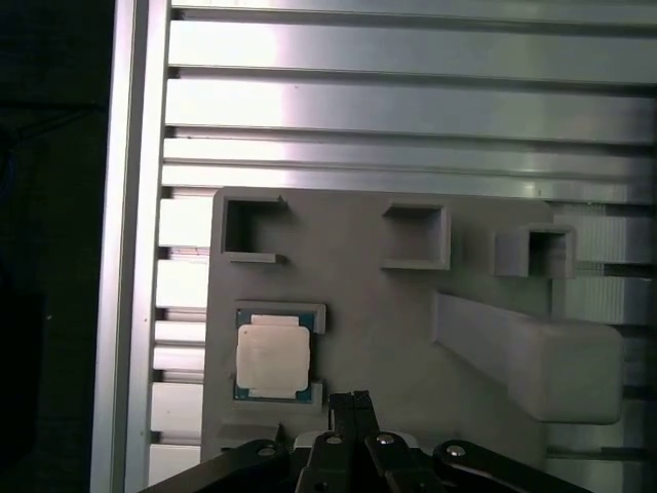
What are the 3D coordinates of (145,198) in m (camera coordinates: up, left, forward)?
(0.034, 0.119, 0.267)

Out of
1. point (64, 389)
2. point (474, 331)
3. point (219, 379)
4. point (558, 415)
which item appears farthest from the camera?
point (64, 389)

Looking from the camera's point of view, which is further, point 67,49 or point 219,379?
point 67,49

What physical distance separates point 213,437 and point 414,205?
188 millimetres

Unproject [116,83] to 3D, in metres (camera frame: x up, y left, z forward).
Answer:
(0.111, 0.139, 0.268)

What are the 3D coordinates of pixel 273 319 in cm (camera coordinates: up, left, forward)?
(-4.1, 3.2, 24.5)

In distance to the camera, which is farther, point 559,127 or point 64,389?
point 64,389

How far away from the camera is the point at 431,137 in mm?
268

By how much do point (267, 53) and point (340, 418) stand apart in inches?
9.18

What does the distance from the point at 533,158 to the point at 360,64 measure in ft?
0.426

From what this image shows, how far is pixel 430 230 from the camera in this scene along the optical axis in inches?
9.51

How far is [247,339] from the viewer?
24.3 centimetres

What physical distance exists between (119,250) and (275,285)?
0.346 ft

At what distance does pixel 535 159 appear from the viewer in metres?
0.267

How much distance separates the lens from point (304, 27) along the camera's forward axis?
0.270 metres

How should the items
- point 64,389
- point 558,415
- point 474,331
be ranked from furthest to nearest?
1. point 64,389
2. point 474,331
3. point 558,415

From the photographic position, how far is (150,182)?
0.267m

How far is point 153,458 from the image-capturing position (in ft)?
0.862

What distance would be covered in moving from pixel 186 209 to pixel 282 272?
7.7cm

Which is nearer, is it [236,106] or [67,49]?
[236,106]

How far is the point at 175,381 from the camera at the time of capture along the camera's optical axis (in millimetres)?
265

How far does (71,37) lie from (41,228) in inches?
21.09

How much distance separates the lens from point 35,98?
1.119 metres
